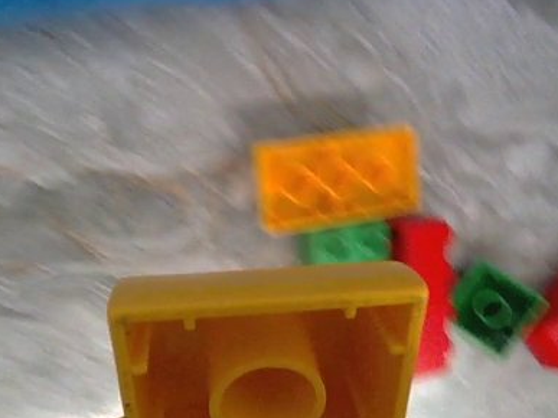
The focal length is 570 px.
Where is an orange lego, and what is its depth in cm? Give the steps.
Pixel: (326, 180)
Endpoints: (333, 135), (343, 222)
Apparent span = √((343 − 333)² + (222 − 135)²) = 88 px
Physical span ≈ 3.3 cm
Distance from the camera = focal length × physical span ÷ apparent span = 570 × 3.3 ÷ 88 = 21.4 cm
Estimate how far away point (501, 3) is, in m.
0.243
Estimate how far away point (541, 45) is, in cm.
25.2
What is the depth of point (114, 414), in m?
0.227
